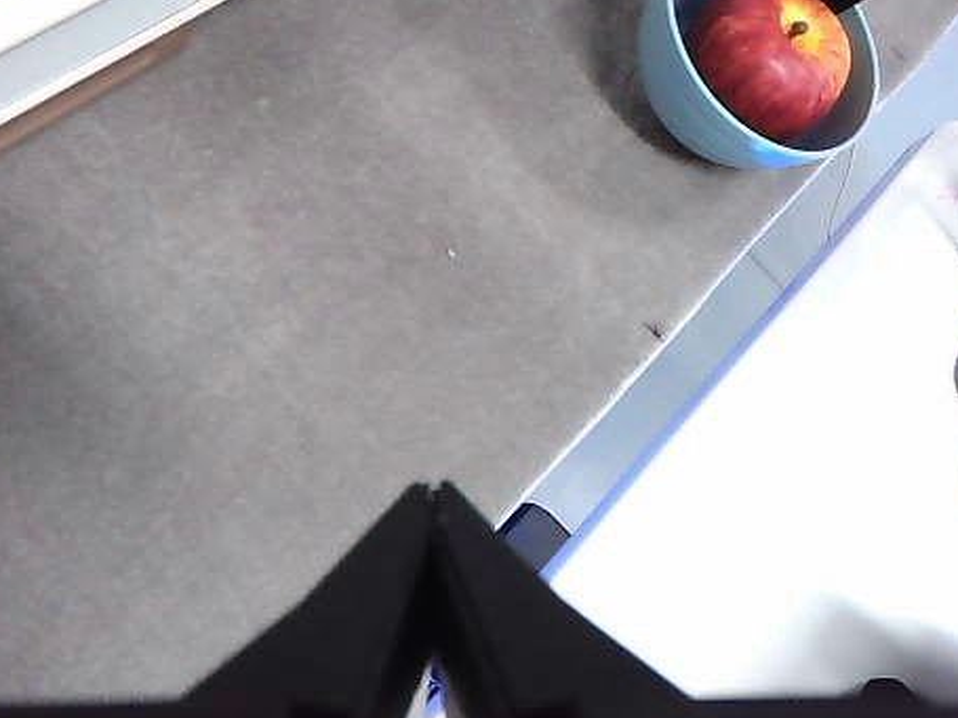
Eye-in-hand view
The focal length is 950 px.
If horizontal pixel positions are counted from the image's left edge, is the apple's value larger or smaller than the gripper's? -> Larger.
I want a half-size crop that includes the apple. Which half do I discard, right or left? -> Left.
